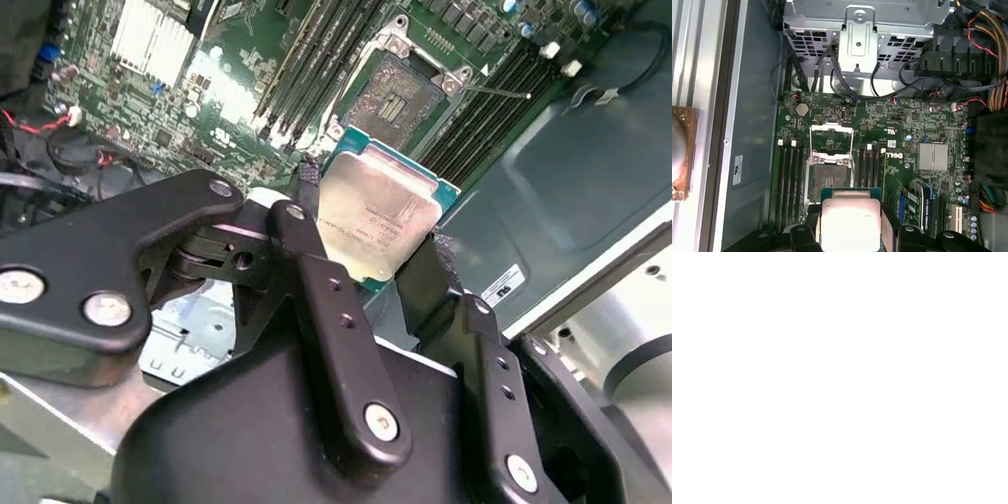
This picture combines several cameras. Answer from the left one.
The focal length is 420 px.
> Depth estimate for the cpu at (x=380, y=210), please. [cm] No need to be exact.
14 cm
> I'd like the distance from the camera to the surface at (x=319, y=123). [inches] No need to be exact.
12 in
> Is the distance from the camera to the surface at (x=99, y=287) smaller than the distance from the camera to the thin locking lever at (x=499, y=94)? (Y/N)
Y
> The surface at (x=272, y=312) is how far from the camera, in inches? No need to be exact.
4 in
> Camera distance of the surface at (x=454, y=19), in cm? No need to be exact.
26 cm
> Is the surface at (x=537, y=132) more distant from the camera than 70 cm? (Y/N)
N
